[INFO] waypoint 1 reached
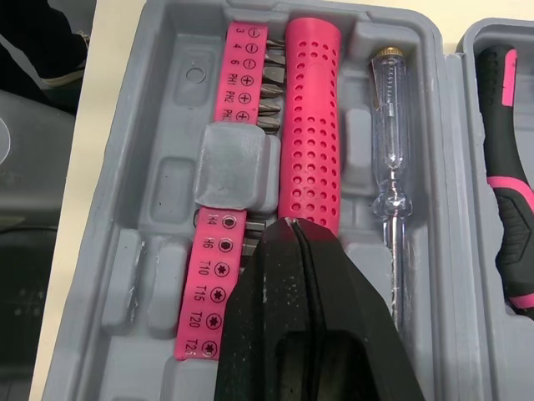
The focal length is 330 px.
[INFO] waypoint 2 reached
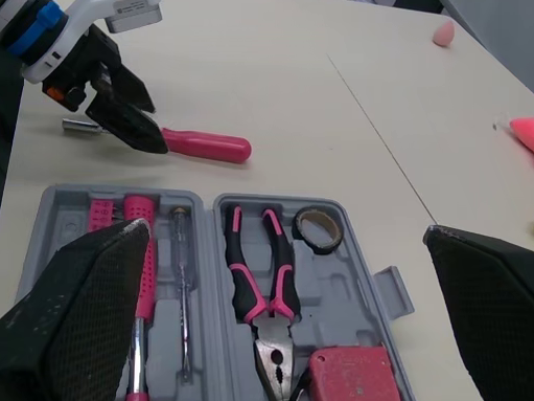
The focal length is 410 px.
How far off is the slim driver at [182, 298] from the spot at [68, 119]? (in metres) roughly 0.22 meters
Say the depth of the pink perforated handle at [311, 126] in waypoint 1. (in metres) roughly 0.12 meters
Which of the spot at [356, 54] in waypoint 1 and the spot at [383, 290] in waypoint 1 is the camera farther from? the spot at [356, 54] in waypoint 1
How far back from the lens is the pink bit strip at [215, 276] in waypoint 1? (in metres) roughly 0.11 meters
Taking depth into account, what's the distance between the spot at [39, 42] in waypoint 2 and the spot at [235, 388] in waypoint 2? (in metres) roughly 0.27 meters
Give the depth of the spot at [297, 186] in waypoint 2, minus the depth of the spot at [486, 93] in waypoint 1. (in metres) 0.27 meters
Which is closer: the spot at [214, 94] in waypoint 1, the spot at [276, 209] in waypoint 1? the spot at [276, 209] in waypoint 1
